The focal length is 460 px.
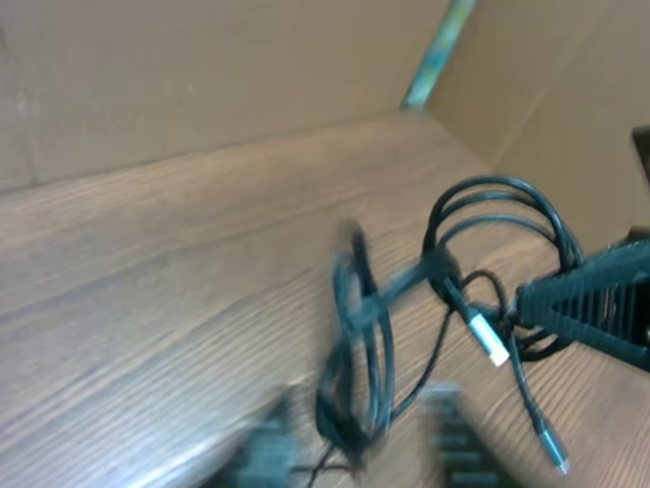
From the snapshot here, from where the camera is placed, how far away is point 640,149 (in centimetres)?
22.5

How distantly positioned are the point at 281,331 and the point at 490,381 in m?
0.281

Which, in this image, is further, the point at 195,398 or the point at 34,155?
the point at 34,155

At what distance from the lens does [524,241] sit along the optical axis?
79.4 centimetres

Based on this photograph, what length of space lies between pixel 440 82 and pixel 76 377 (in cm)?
83.3

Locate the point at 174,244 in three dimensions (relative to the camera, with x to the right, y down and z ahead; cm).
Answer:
(-18.6, 0.0, 59.2)

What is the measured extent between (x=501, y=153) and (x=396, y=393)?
0.574 m

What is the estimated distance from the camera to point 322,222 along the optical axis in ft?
2.248

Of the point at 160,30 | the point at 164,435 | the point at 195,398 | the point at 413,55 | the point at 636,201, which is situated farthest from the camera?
the point at 413,55

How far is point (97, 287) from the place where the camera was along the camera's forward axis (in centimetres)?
52.8

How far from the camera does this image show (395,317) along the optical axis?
23.92 inches

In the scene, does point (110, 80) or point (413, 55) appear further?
point (413, 55)

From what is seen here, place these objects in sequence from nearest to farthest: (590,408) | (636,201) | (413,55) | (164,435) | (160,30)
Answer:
(164,435) → (160,30) → (590,408) → (636,201) → (413,55)

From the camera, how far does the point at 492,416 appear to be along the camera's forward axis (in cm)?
54.4

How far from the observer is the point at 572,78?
741 mm

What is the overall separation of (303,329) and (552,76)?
0.619m

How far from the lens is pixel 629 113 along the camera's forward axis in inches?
27.11

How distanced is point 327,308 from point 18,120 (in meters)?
0.403

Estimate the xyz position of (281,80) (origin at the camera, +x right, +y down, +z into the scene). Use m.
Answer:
(-0.065, -0.250, 0.713)

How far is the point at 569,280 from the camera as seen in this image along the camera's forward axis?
213 mm

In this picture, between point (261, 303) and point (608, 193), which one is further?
point (608, 193)

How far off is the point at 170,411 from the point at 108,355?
87mm

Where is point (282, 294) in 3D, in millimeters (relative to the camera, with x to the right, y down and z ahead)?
(-51, 64, 584)
